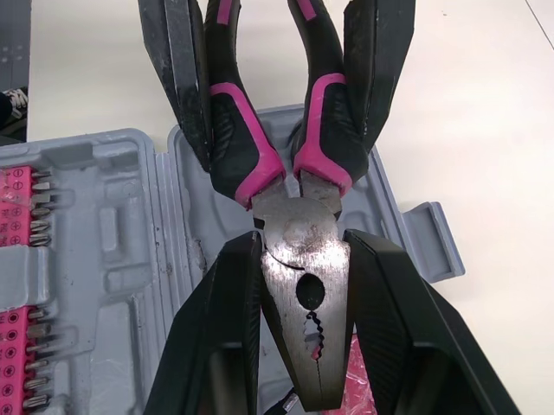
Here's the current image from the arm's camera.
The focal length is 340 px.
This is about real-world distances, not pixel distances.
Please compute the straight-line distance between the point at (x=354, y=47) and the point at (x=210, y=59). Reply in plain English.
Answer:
A straight line from the point at (x=354, y=47) to the point at (x=210, y=59) would be 4.7 cm long.
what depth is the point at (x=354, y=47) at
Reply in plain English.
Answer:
The camera depth at the point at (x=354, y=47) is 10.0 cm.
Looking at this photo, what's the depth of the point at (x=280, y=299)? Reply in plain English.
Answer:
The camera's distance to the point at (x=280, y=299) comes out to 8.6 cm.
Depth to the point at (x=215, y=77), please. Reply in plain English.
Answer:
The z-distance from the camera to the point at (x=215, y=77) is 10.9 cm.
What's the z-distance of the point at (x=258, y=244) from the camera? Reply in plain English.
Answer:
The depth of the point at (x=258, y=244) is 8.9 cm.
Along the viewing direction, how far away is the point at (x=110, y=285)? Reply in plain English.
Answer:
The point at (x=110, y=285) is at a depth of 17.4 cm.
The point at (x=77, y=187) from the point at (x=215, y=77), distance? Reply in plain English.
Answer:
The straight-line distance between the point at (x=77, y=187) and the point at (x=215, y=77) is 13.0 cm.
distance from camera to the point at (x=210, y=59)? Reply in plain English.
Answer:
The point at (x=210, y=59) is at a depth of 11.2 cm.
